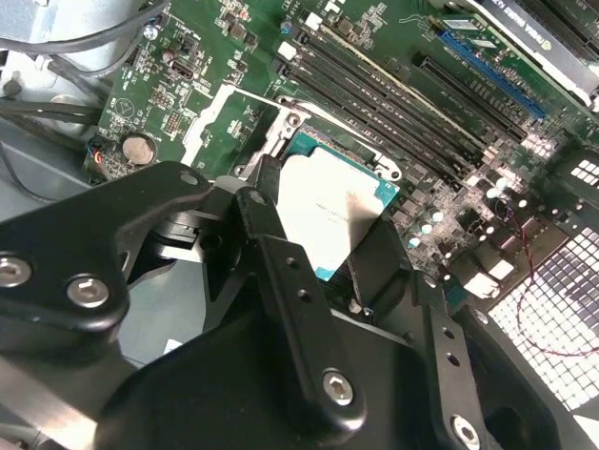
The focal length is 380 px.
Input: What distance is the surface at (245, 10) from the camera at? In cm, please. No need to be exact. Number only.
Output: 22
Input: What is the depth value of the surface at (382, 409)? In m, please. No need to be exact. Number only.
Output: 0.07
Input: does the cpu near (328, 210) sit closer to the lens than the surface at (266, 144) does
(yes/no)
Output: yes
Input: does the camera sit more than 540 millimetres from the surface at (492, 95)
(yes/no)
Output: no
